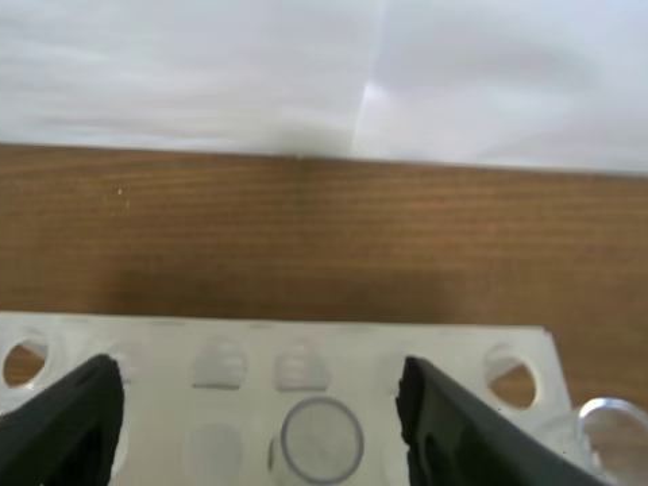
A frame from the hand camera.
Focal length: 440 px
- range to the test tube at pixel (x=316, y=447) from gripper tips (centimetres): 4.3
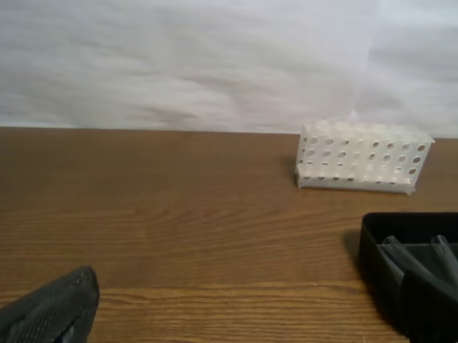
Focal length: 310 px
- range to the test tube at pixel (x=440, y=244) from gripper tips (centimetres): 36.1
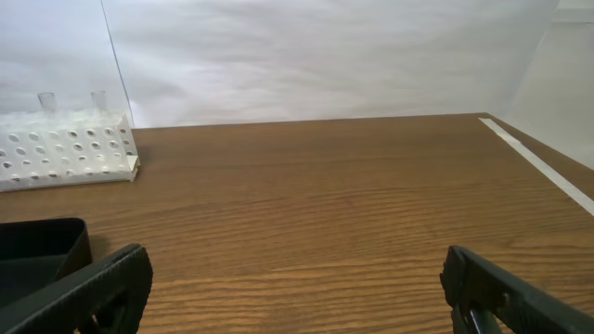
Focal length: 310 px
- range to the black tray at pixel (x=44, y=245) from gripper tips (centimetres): 34.6
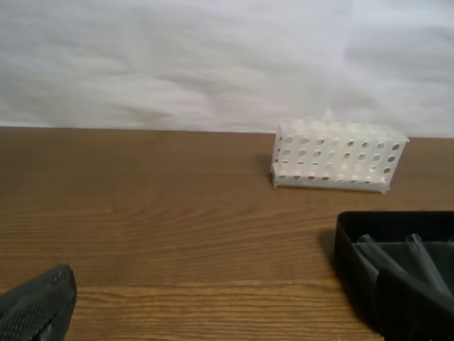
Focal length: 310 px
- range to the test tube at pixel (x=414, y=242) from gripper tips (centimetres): 36.1
